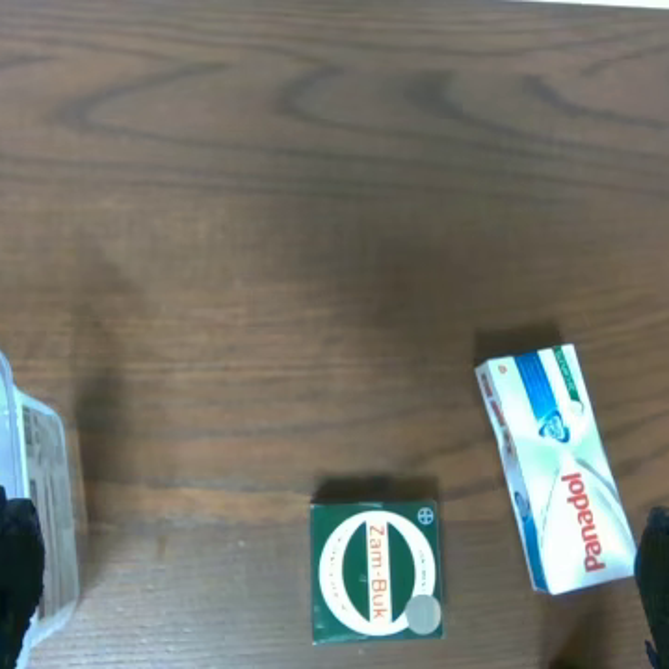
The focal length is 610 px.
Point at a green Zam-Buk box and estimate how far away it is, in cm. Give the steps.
Location: (374, 539)
Endpoints: (312, 574), (441, 570)
Size in pixels = √((441 - 312)² + (574 - 570)²) = 129 px
Real size ≈ 6.2 cm
Depth = focal length × real size / size in pixels = 610 × 6.2 / 129 = 29.3 cm
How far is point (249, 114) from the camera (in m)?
0.377
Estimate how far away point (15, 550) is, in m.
0.088
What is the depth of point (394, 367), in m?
0.342
